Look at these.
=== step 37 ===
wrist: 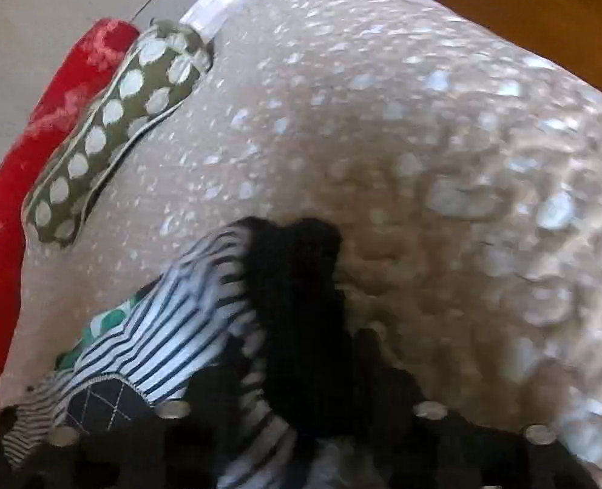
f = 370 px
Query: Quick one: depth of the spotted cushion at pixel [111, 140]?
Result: 45.3 cm
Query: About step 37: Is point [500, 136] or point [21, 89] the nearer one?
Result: Point [500, 136]
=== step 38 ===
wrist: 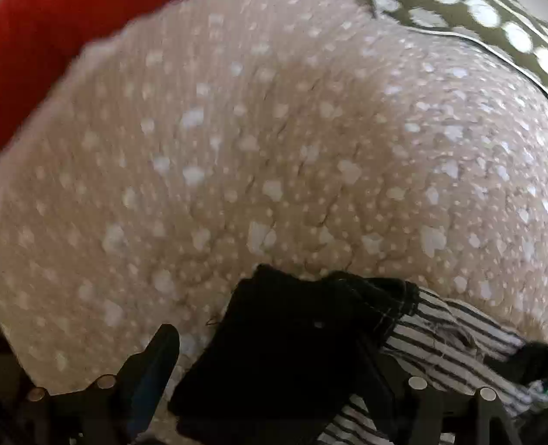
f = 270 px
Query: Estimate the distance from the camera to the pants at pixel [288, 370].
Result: 9.8 cm
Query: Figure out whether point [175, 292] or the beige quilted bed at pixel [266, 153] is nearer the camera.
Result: Point [175, 292]
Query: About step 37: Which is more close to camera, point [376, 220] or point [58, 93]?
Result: Point [376, 220]
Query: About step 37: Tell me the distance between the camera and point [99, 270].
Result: 34.1 cm
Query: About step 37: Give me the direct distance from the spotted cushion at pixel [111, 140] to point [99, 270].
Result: 21.2 cm
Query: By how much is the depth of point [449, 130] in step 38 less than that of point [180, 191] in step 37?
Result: 13.1 cm
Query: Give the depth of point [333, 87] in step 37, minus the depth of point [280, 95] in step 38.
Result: 3.9 cm
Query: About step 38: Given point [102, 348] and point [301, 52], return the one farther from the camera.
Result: Point [301, 52]
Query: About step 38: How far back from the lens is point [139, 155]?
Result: 15.6 cm
